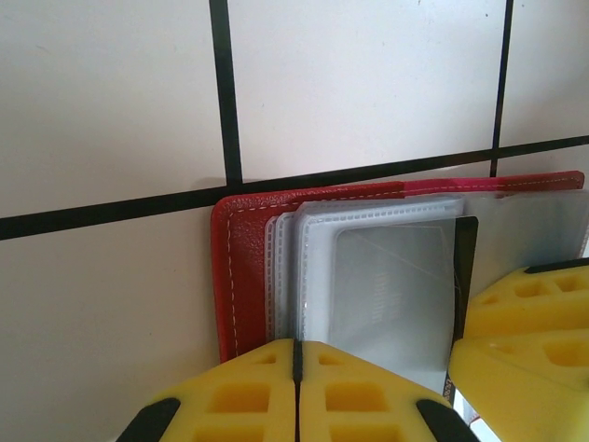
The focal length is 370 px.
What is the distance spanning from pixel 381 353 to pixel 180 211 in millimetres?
69

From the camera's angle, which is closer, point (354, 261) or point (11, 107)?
point (11, 107)

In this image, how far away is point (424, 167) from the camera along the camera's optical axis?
0.116 metres

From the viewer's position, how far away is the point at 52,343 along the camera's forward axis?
73 mm

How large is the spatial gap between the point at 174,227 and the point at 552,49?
0.150 metres

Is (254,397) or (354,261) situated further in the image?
(354,261)

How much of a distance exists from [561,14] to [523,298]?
0.105 m

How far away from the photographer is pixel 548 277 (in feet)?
0.419

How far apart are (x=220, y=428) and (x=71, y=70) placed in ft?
0.219

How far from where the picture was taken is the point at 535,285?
0.421 feet

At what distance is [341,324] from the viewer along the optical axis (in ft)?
0.318

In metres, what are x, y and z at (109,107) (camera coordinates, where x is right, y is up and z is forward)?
(-0.035, 0.022, 0.070)

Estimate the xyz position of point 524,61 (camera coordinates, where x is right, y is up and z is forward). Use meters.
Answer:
(0.081, 0.057, 0.130)

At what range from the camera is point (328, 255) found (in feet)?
0.292

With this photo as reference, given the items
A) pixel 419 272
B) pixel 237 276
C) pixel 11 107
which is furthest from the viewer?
pixel 419 272

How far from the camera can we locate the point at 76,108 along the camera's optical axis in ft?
0.221

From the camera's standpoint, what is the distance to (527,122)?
0.455ft

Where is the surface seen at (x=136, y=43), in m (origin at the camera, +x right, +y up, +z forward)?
(-0.030, 0.034, 0.070)

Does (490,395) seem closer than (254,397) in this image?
No

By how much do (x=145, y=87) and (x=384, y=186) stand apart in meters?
0.065

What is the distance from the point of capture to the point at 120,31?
0.068 meters

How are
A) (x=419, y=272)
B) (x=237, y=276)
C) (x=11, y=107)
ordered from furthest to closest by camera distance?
1. (x=419, y=272)
2. (x=237, y=276)
3. (x=11, y=107)
